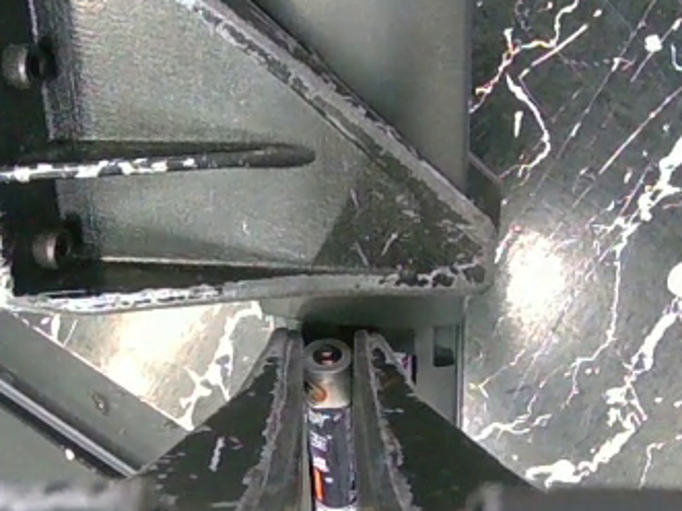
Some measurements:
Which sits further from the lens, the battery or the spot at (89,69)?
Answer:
the battery
